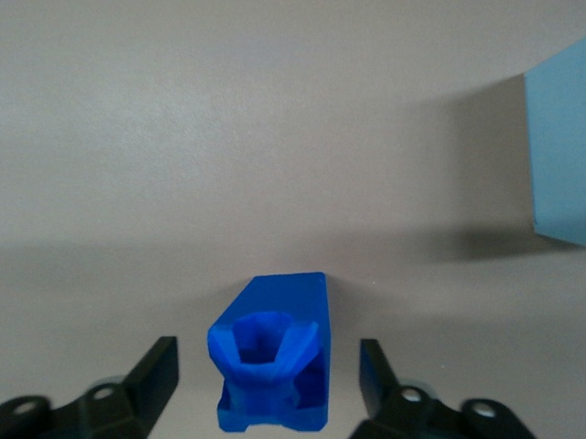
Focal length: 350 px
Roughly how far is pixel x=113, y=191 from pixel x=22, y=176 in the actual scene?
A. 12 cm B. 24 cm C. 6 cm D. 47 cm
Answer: C.
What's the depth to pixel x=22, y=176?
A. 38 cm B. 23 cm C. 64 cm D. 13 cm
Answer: B.
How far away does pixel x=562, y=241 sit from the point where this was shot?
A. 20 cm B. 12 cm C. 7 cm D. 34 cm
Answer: A.
